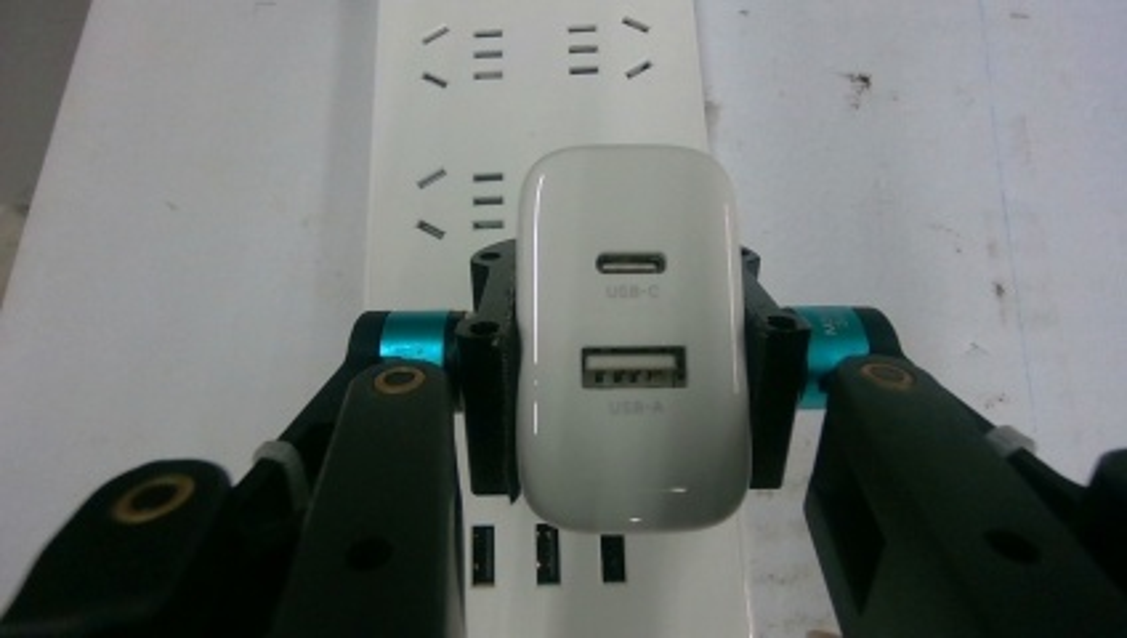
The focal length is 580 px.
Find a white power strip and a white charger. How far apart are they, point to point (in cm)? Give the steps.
White power strip: pixel (514, 81), depth ≈ 15.2 cm
White charger: pixel (631, 392), depth ≈ 8.6 cm
Gap across the image ≈ 7.7 cm
Depth gap = 15.2 - 8.6 = 6.6 cm
Total distance = √(gap across the image² + depth gap²) = √(7.7² + 6.6²) = 10.1 cm
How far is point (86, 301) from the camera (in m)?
0.173
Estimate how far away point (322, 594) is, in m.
0.046
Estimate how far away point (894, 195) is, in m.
0.173
